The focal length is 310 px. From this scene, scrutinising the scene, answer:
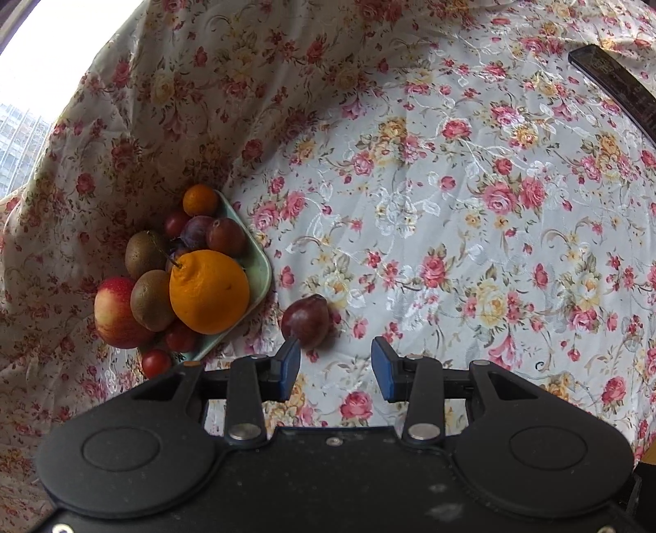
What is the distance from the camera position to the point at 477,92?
24.4 centimetres

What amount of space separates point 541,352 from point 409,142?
0.21m

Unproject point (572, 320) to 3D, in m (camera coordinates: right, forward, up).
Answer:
(0.175, 0.176, -0.038)

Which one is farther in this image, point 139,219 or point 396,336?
point 139,219

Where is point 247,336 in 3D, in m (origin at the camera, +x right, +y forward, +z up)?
(-0.078, 0.256, -0.058)

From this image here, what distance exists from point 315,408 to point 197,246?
177mm

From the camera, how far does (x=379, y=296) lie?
22.8 centimetres

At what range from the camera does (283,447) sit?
53 mm

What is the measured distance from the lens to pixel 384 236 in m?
0.24

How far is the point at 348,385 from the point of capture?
21.8 cm

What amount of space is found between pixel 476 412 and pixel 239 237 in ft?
0.76

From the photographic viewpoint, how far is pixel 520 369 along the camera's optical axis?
18.1 cm

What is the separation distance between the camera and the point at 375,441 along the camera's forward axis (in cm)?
5.5

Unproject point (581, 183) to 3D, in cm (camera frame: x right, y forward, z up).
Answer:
(21.0, 19.2, 7.3)

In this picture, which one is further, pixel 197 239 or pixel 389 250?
pixel 197 239

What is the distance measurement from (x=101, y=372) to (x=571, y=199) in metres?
0.57

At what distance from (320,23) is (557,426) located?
32.3 cm

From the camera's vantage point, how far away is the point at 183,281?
205 mm

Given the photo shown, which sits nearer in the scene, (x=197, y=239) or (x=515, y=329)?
(x=515, y=329)

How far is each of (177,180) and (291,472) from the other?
30.1cm

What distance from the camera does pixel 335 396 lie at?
21.9 centimetres
